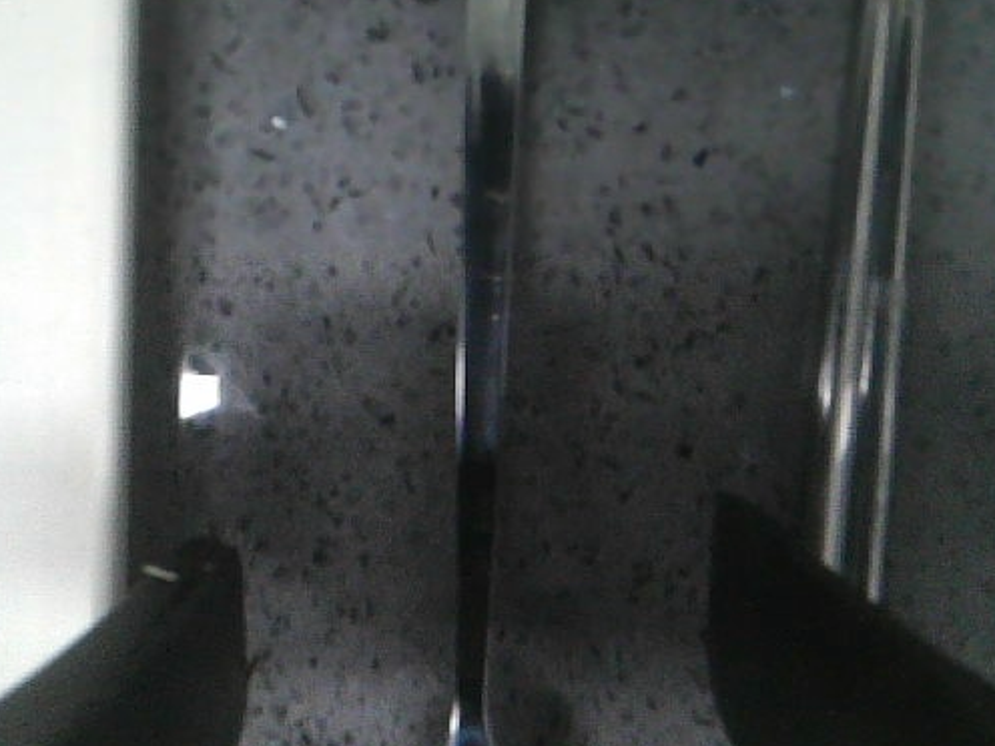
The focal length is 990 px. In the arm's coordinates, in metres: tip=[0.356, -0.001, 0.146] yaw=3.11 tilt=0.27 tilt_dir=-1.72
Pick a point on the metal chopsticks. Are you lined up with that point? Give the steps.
Metal chopsticks: pixel (873, 277)
Spot straight below the gripper: (482, 534)
Error right in the picture ≈ 0.056 m
Error up in the picture ≈ 0.037 m
Picture right, in the arm's axes = (cos(yaw), sin(yaw)) = (cos(3.11), sin(3.11)) = (-1.000, 0.032)
Picture up, in the arm's axes = (-sin(yaw), cos(yaw)) = (-0.032, -1.000)
Move = error right × picture right + error up × picture up = 0.056 × (-1.000, 0.032) + 0.037 × (-0.032, -1.000) = (-0.057, -0.035) m
New position = tip + move = (0.356, -0.001) + (-0.057, -0.035) = (0.299, -0.036) m
Distance to move = √((-0.057)² + (-0.035)²) = 0.067 m
Lined up (within 0.02 m)? 0.067 ≥ 0.02, so no
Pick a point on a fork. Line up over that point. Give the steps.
Fork: pixel (482, 277)
Spot straight below the gripper: (482, 534)
Error right in the picture ≈ 0.001 m
Error up in the picture ≈ 0.038 m
Picture right, in the arm's axes = (cos(yaw), sin(yaw)) = (cos(3.11), sin(3.11)) = (-1.000, 0.032)
Picture up, in the arm's axes = (-sin(yaw), cos(yaw)) = (-0.032, -1.000)
Move = error right × picture right + error up × picture up = 0.001 × (-1.000, 0.032) + 0.038 × (-0.032, -1.000) = (-0.002, -0.038) m
New position = tip + move = (0.356, -0.001) + (-0.002, -0.038) = (0.354, -0.039) m
Distance to move = √((-0.002)² + (-0.038)²) = 0.038 m
Lined up before moving (within 0.02 m)? 0.038 ≥ 0.02, so no
